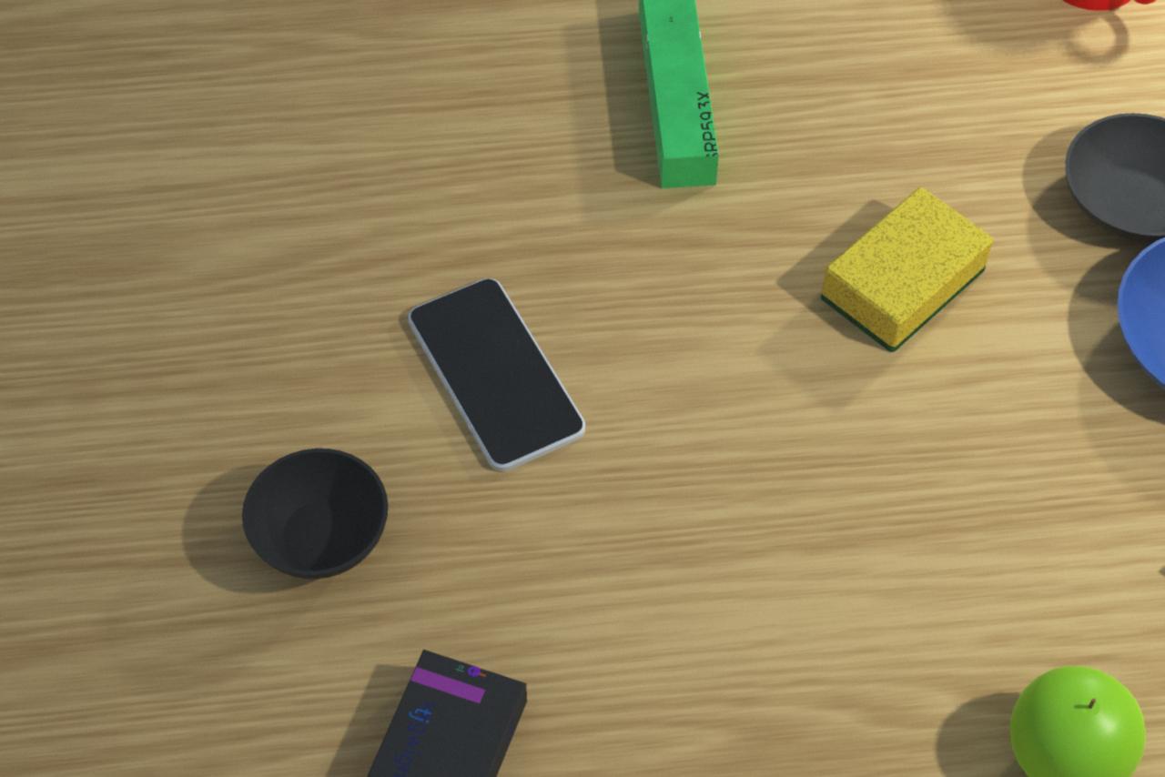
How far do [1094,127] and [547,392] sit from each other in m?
0.479

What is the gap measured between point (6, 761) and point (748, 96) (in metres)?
0.760

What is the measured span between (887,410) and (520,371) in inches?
10.51

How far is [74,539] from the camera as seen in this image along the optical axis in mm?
1379

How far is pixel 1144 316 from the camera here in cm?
147.0

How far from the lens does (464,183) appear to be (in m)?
1.552

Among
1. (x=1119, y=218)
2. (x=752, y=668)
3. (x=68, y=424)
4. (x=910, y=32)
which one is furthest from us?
(x=910, y=32)

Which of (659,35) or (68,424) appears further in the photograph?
(659,35)

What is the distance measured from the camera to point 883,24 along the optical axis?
5.395 feet

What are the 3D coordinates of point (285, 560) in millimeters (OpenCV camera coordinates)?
(-203, 117, 1360)

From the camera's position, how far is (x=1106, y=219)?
148.9cm

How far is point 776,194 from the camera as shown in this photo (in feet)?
5.073

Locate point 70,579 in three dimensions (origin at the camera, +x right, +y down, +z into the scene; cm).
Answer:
(-35.0, 13.0, 136.2)

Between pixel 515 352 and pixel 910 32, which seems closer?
pixel 515 352

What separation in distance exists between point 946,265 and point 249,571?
0.547 meters

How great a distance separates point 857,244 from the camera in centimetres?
147.1

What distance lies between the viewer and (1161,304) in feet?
4.856
